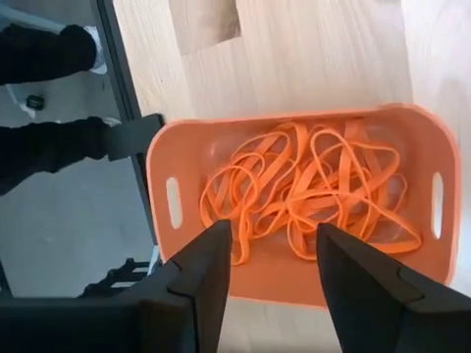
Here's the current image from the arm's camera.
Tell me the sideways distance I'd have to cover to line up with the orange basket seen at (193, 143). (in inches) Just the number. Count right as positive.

-1.8

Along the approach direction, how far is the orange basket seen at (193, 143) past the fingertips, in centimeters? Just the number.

10.5

